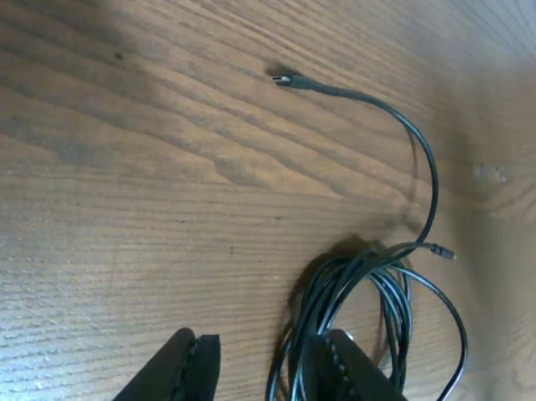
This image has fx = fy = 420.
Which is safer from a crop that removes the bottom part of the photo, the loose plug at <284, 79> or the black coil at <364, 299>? the loose plug
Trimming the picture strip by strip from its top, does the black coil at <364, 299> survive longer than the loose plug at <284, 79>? yes
